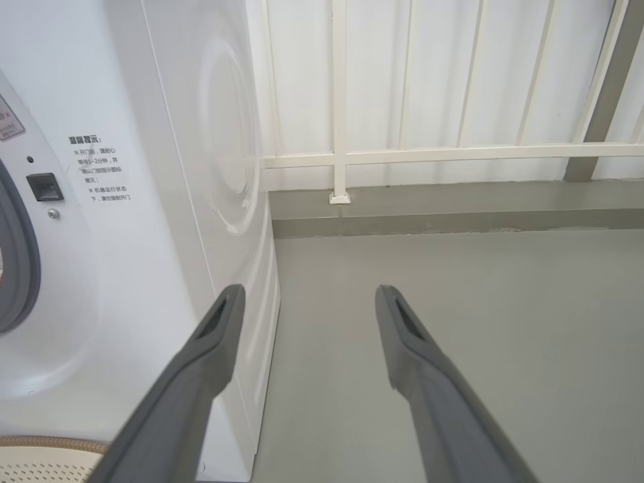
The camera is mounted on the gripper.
Determine whether pixel (83, 155) or pixel (379, 45) is closer to the camera. Tell me briefly.
The closer one is pixel (83, 155).

Okay, how far behind pixel (630, 291) does pixel (302, 34) sit? Tell me briefly.
Estimated 27.2 centimetres.

How far off is the white railing near (474, 153) from whoever took this picture? Tell me briefly.
I'd estimate 118.8 centimetres.

Estimate the distance between the camera and pixel (486, 166). Tell me briefly.
Looks like 134.4 centimetres.

Could you estimate how far pixel (26, 38) is from the camera? Tell me briefly.
Around 18.3 centimetres.

Find the distance between pixel (255, 262) and the camera. Tell me briefly.
Around 55.7 centimetres.

Pixel (83, 155) to the white railing near (474, 153), how far? Tell me briefly.
About 121.2 centimetres.

Quick check: how far is pixel (302, 34) from pixel (26, 38)? Tell me briefly.
The distance is about 110.2 centimetres.

